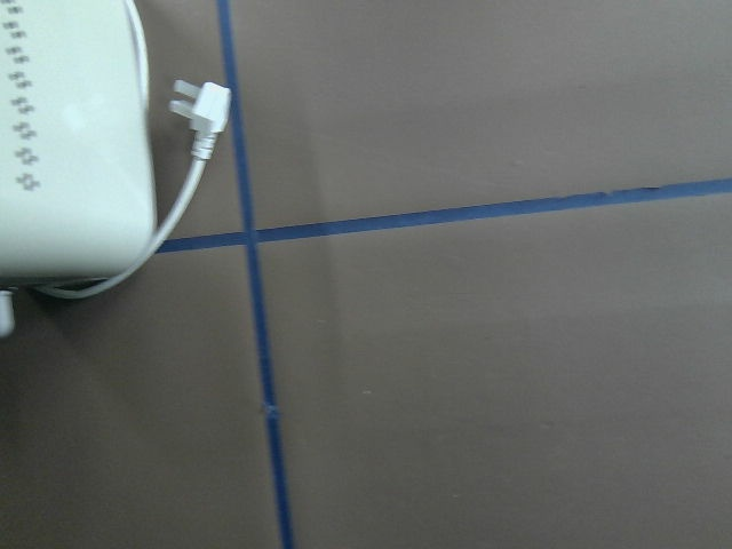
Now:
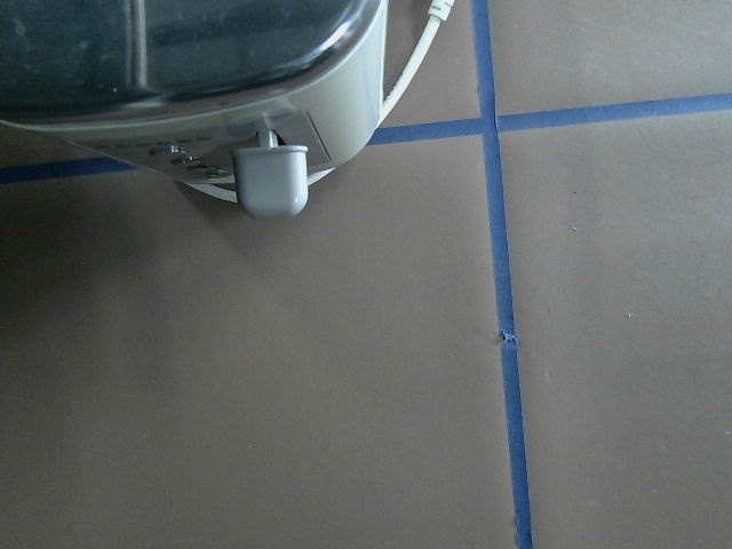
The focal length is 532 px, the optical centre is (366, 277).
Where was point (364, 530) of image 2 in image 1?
out of view
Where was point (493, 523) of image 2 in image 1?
out of view
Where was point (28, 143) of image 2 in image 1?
out of view
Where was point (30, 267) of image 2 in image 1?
out of view
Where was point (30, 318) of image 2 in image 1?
out of view
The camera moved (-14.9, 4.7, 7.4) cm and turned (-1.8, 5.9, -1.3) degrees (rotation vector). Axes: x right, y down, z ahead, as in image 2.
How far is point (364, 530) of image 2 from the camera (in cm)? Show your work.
Same point in image 1: out of view, so can't triangulate
Depth ≈ 34.5 cm
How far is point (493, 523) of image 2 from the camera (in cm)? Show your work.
Same point in image 1: out of view, so can't triangulate
Depth ≈ 34.3 cm
